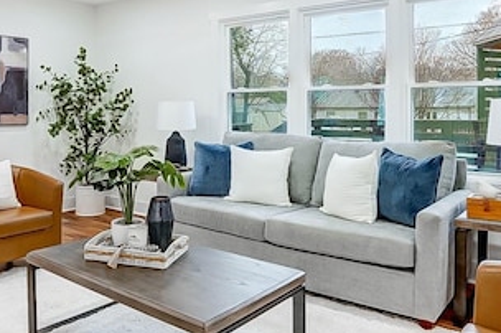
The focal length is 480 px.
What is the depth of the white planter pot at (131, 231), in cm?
259.8
